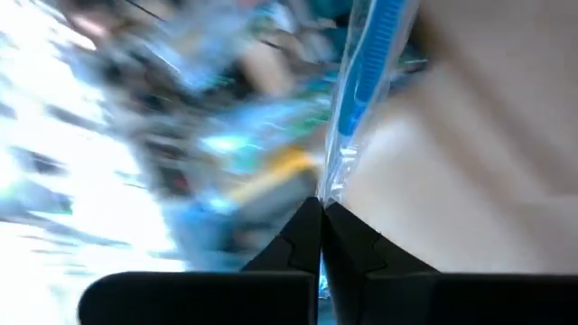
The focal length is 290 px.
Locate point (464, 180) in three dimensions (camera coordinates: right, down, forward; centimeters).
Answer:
(15.3, 1.3, 25.6)

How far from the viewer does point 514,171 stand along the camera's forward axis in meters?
0.215

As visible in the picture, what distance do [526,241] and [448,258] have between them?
9.2 centimetres

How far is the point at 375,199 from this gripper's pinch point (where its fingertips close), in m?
0.292

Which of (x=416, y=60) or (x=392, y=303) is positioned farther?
(x=416, y=60)

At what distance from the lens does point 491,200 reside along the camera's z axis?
0.788 feet

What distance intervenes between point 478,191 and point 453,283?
256 mm

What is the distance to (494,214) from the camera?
0.243m

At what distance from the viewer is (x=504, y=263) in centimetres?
25.2

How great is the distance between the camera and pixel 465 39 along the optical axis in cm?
21.0

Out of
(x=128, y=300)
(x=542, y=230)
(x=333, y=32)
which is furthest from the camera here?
(x=333, y=32)

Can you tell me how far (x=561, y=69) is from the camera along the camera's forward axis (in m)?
0.170

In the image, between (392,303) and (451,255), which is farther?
(451,255)

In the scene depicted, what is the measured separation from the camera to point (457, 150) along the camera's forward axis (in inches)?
9.87

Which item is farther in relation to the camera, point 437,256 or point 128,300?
point 437,256

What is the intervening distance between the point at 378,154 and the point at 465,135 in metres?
0.114

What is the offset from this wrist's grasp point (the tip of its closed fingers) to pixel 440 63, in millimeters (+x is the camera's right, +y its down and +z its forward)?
(110, -100, 123)

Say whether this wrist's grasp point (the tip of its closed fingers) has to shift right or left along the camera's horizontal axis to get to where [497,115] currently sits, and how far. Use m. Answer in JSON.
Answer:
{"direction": "right", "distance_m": 0.140}

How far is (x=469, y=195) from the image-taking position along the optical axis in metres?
0.258

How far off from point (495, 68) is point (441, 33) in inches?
1.90

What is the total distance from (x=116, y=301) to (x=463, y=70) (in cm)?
25.4

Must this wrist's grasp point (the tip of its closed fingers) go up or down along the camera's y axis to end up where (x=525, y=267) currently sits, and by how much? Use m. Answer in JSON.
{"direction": "down", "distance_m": 0.065}

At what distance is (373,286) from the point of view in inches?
2.11

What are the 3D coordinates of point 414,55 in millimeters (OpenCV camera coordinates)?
(106, -95, 251)

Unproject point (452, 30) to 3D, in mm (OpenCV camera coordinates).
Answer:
(120, -100, 215)

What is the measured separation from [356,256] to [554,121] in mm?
199

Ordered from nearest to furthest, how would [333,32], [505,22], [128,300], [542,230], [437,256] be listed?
[128,300], [505,22], [542,230], [333,32], [437,256]
